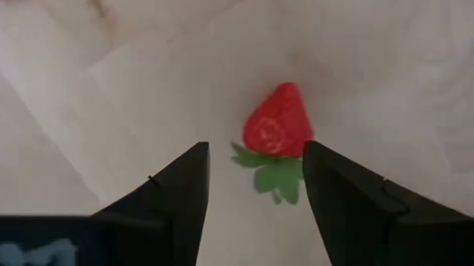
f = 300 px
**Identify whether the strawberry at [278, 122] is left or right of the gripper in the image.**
Right.

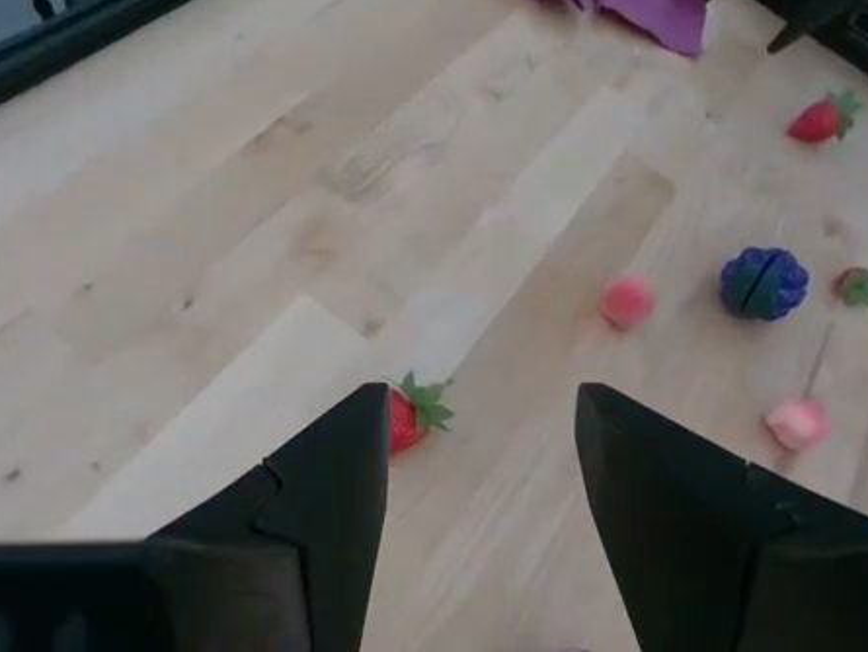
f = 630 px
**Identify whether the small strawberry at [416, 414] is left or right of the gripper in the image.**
Left.

